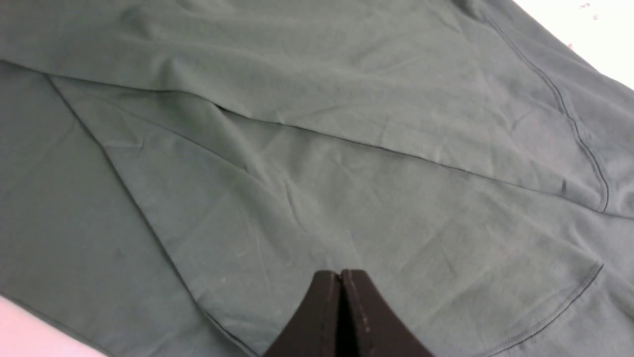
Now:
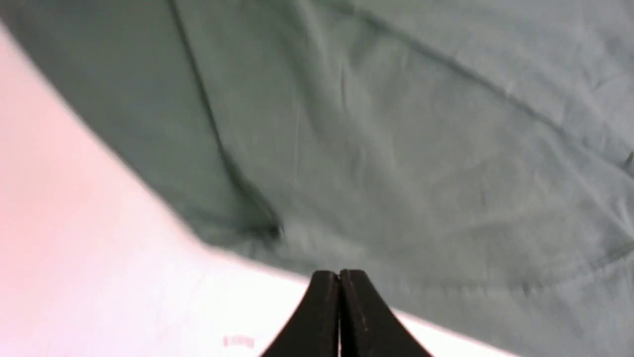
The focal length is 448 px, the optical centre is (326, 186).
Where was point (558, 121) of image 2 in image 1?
[490, 172]
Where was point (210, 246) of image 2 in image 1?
out of view
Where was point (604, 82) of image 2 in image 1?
[518, 123]
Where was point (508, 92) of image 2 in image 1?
[437, 159]
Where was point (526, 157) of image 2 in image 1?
[475, 214]
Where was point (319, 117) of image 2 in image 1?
[273, 238]
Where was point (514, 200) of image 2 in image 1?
[479, 258]
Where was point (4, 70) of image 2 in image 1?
out of view
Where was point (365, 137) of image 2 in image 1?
[322, 243]
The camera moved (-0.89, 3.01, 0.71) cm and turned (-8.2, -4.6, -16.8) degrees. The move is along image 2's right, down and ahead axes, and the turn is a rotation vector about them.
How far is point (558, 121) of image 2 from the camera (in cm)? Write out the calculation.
In image 1: (490, 172)
Lens distortion: small
With the camera's turn undone = (490, 172) rotated by (8.2, 4.6, 16.8) degrees = (539, 162)
Disparity in y = 162 − 121 = 41 px
Pixels from centre = 162 − 186 = -24 px
Depth = (focal length × move down − pixels from centre × move ahead) / disparity = (448 × 3.01 − (-24) × 0.71) / 41 = (1348.48 − (-17.04)) / 41 = 1365.52 / 41 = 33.3 cm
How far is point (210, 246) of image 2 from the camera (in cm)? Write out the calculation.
In image 1: out of view, so can't triangulate
Estimated depth ≈ 27.0 cm
